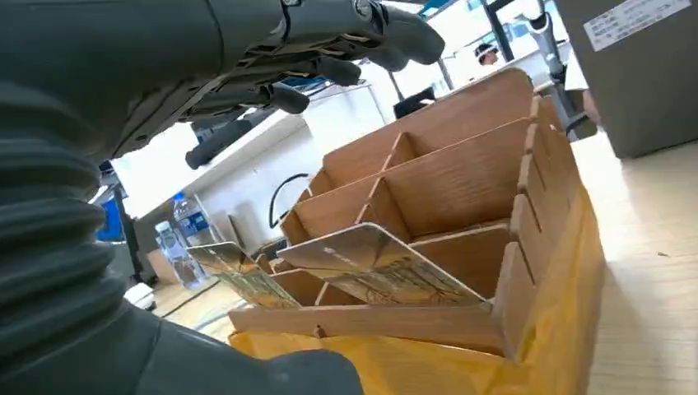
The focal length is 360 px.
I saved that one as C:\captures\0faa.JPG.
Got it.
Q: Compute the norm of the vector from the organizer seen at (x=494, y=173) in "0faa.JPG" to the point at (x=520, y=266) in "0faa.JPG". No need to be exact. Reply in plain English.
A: ~10 cm
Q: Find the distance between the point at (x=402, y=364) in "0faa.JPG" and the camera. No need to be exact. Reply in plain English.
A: Maybe 15 cm.
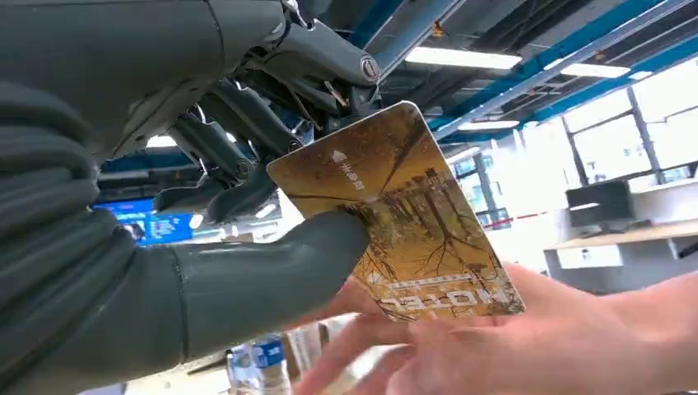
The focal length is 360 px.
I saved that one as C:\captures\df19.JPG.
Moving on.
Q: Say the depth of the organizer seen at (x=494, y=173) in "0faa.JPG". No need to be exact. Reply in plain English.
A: It's roughly 21 cm from the lens.
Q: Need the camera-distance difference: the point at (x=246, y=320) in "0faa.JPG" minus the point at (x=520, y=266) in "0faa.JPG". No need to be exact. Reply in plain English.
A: By about 10 cm.
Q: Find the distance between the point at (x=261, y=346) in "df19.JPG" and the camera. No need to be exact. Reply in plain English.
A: 74 cm or so.
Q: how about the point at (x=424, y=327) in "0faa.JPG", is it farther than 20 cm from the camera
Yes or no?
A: no
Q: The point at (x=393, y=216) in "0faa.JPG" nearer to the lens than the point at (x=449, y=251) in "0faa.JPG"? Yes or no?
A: no
